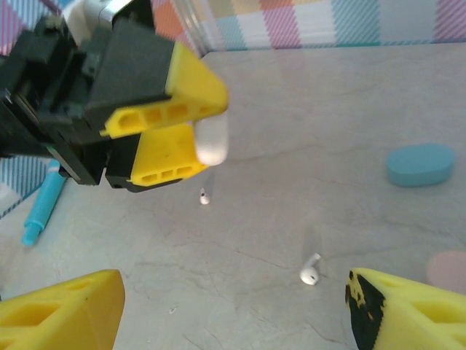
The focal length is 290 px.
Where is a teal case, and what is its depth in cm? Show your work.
Position in the image: (419, 164)
Edges: (418, 144), (423, 185)
Apparent size = √((423 − 418)² + (185 − 144)²) = 41 px
Real size ≈ 4.3 cm
Distance = focal length × real size / apparent size = 290 × 4.3 / 41 = 30.4 cm
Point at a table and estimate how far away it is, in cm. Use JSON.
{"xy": [328, 109], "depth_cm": 43.5}
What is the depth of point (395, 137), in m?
0.347
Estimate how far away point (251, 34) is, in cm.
73.4
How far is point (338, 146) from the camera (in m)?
0.373
